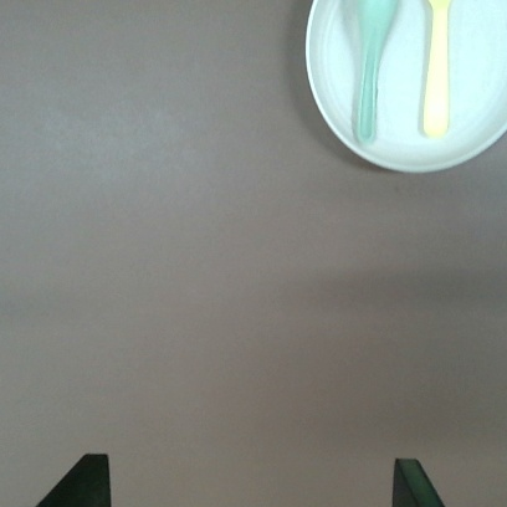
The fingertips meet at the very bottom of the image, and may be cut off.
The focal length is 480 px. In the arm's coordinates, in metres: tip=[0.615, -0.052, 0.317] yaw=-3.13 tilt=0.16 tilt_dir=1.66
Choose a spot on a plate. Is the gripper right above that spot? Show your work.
Plate: pixel (497, 63)
Going straight down, the gripper lands at: (267, 287)
Offset right in the picture ≈ 0.208 m
Offset up in the picture ≈ 0.201 m
Picture right, in the arm's axes = (cos(yaw), sin(yaw)) = (cos(-3.13), sin(-3.13)) = (-1.000, -0.012)
Picture up, in the arm's axes = (-sin(yaw), cos(yaw)) = (0.012, -1.000)
Move = offset right × picture right + offset up × picture up = 0.208 × (-1.000, -0.012) + 0.201 × (0.012, -1.000) = (-0.206, -0.203) m
New position = tip + move = (0.615, -0.052) + (-0.206, -0.203) = (0.409, -0.255) m
Distance to move = √((-0.206)² + (-0.203)²) = 0.289 m
Lined up (within 0.02 m)? 0.289 ≥ 0.02, so no
